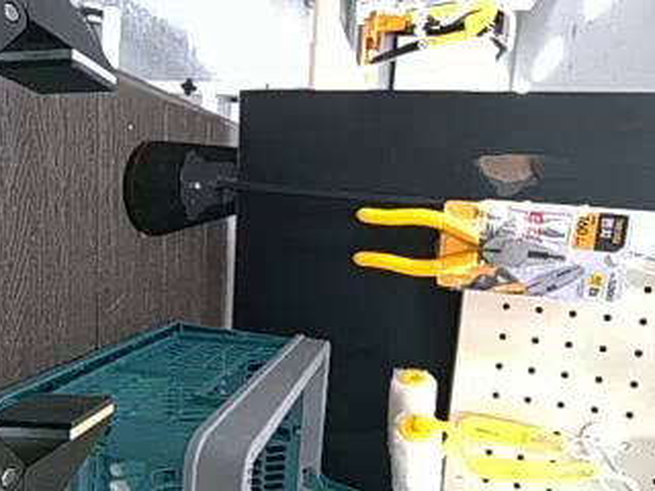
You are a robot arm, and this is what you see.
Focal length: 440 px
Would point (348, 389) be more than 49 inches from the camera in this shot? Answer yes or no. Answer: no
Depth check: which is nearer the camera, point (557, 344) or point (369, 148)? Reply in plain English. Answer: Weighing point (557, 344) against point (369, 148) for camera distance, the nearer is point (557, 344).
Depth reading at the paint roller near (416, 451) (inches)? Reply in plain English. Answer: Looking through the camera, the paint roller near (416, 451) is about 13.8 inches away.
Estimate the distance from the camera to point (119, 217). (Unit: inches) Reply in plain English. Answer: The distance between the camera and point (119, 217) comes out to 13.3 inches.
Now find how far point (119, 217) is from the paint roller near (416, 451). (Unit: inches) Reply in plain English. Answer: The distance of the paint roller near (416, 451) from point (119, 217) is about 11.6 inches.
which one closer to camera, point (600, 340) or point (91, 256)? Reply in plain English. Answer: Between point (600, 340) and point (91, 256), the one closer to the camera is point (91, 256).
Is the gap between the camera and point (584, 426) smaller than 40 inches? Answer yes or no. Answer: yes
Length of the straight line joining point (600, 340) and point (348, 389) (inches)? Reply in plain English. Answer: Taking depth into account, point (600, 340) and point (348, 389) are 10.4 inches apart.
